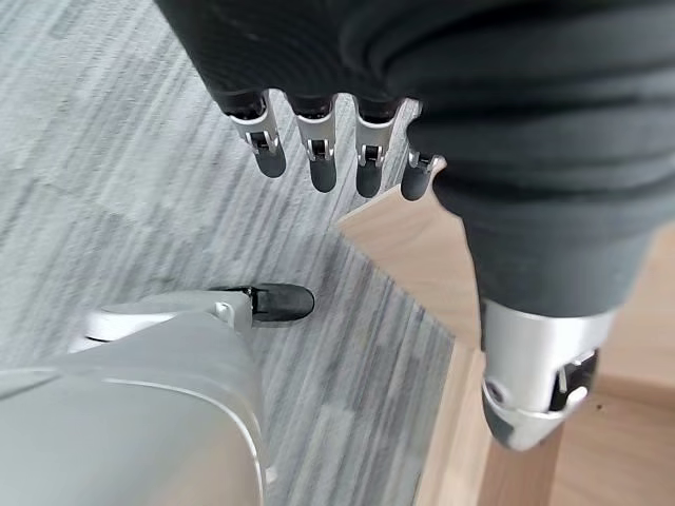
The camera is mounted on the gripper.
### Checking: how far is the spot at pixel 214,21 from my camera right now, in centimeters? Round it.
6 centimeters

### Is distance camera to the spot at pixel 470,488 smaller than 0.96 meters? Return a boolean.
True

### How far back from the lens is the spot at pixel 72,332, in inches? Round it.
20 inches

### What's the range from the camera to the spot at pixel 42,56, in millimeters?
514 millimeters

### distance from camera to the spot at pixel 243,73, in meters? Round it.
0.08 meters

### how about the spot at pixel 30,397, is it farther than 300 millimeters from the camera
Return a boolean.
False

